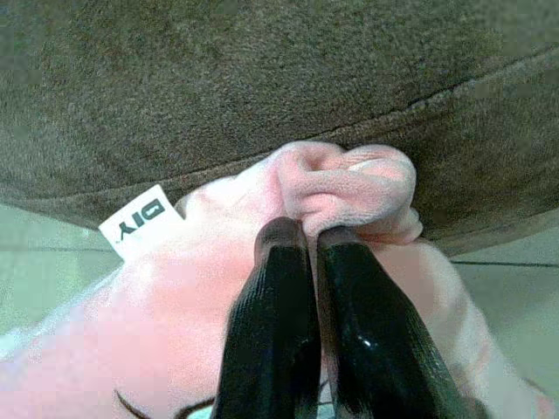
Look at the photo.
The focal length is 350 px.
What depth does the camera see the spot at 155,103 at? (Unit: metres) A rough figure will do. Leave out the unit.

0.10

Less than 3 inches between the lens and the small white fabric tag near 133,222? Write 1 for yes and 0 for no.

0

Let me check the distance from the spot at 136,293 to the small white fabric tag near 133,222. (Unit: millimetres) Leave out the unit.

26

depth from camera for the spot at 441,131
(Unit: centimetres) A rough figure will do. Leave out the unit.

10

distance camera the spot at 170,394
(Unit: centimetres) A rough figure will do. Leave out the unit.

10

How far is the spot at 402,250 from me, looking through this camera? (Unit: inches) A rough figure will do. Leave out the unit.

5

